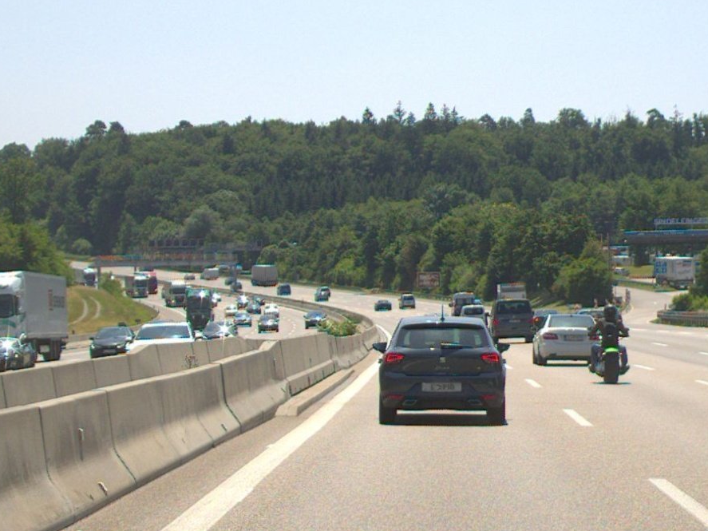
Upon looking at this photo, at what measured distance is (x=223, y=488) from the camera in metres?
22.5

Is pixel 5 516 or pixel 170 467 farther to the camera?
pixel 170 467

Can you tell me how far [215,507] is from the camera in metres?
20.3

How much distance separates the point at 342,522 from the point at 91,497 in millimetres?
1741

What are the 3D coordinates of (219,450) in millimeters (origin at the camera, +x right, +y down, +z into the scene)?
(-1343, 1835, 27334)

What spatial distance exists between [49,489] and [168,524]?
119cm

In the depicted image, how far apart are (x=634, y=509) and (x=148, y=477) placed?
3.97 m

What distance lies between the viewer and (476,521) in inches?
750

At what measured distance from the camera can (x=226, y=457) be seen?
26.9m

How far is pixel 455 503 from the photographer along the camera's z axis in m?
21.0

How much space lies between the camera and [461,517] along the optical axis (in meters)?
19.6

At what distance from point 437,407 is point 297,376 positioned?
5.66 meters

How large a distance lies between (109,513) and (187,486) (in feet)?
11.0

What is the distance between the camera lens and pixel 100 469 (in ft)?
66.4

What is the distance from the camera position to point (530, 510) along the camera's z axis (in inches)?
791

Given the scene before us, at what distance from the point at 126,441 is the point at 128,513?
80.5 inches

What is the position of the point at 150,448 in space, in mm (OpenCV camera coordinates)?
(-1689, 1510, 22789)

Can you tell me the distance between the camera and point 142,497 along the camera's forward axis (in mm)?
21195

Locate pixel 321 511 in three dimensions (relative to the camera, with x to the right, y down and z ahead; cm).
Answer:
(-24, 178, 1990)
